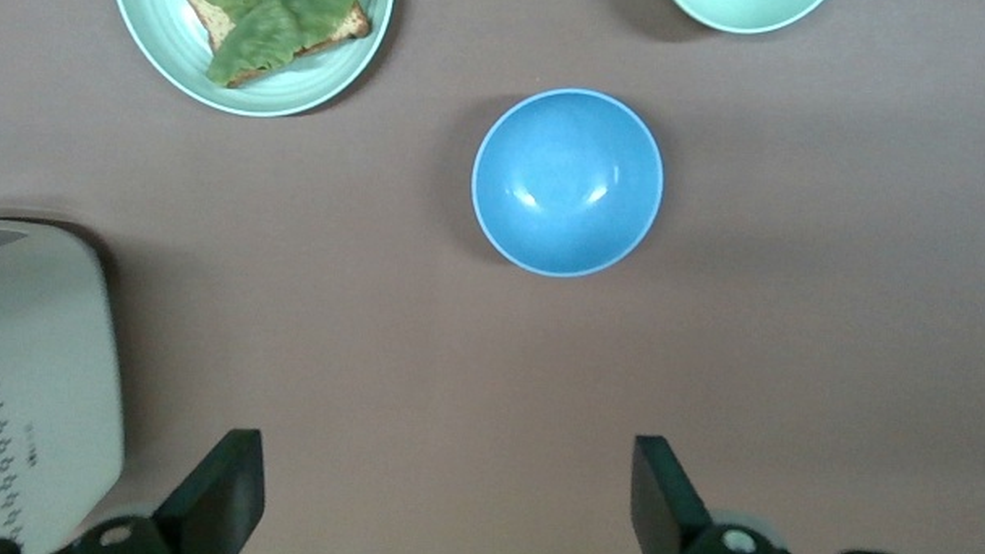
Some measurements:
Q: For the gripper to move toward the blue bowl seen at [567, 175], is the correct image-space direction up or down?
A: Up.
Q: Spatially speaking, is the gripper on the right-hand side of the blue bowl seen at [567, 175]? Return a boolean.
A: False
